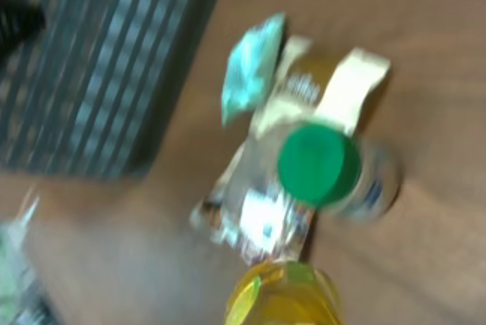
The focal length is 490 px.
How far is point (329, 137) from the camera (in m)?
0.357
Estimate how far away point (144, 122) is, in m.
0.638
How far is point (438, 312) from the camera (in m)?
0.364
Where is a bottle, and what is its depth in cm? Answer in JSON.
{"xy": [338, 171], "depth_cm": 34.6}
